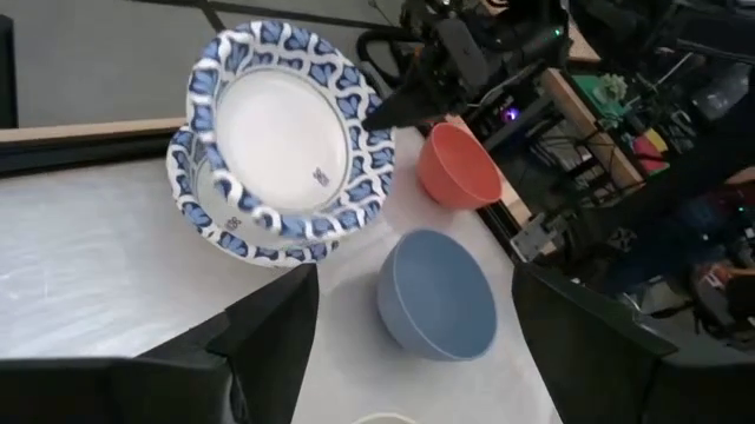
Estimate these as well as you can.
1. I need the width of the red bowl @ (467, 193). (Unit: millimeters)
136mm
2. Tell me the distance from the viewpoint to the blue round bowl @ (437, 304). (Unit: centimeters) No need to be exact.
48cm
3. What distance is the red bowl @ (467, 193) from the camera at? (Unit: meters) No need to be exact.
0.58m
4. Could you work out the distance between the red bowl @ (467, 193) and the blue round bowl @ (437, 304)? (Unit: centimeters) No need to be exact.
18cm
